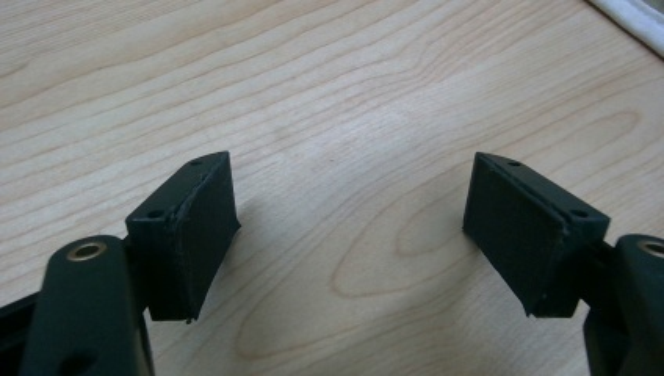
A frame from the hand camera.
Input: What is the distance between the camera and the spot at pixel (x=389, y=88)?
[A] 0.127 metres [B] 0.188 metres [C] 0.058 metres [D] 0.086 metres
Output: [A] 0.127 metres
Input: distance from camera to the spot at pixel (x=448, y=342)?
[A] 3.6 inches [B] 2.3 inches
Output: [A] 3.6 inches
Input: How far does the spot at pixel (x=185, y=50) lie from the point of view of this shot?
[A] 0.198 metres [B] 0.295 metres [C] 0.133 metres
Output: [C] 0.133 metres
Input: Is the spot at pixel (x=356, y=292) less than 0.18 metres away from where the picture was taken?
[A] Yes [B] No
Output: [A] Yes
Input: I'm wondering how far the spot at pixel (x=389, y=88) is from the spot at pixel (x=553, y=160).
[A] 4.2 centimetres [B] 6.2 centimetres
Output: [B] 6.2 centimetres
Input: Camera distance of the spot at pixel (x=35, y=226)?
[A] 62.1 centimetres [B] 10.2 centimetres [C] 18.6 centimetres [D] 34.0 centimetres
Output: [B] 10.2 centimetres
